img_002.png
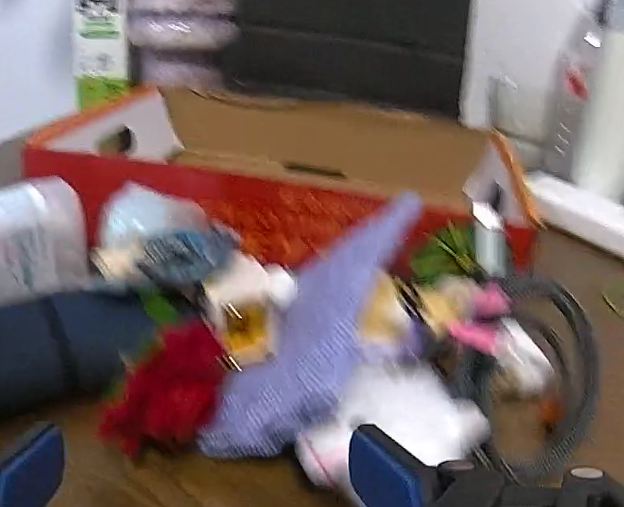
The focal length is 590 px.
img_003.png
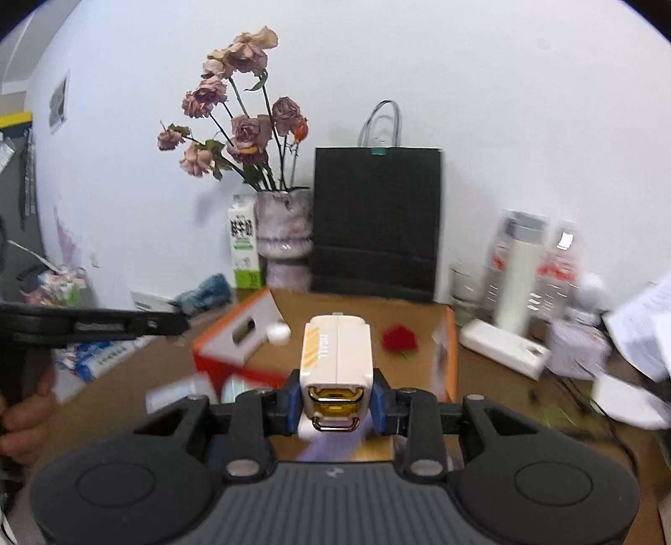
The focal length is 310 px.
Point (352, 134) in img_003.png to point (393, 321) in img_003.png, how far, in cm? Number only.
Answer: 40.6
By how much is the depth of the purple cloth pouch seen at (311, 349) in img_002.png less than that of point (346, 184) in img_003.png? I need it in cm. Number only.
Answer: 34.0
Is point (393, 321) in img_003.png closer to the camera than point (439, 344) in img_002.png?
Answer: No.
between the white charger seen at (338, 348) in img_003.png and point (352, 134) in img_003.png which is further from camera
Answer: point (352, 134) in img_003.png
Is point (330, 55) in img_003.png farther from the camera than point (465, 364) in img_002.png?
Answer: Yes.
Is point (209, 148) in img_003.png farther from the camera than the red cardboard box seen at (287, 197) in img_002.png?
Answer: Yes.
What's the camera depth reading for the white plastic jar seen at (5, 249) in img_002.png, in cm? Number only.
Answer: 27.8
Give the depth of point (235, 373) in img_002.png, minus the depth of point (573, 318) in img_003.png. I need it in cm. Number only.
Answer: -25.4
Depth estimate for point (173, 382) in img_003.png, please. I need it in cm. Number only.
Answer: 42.0
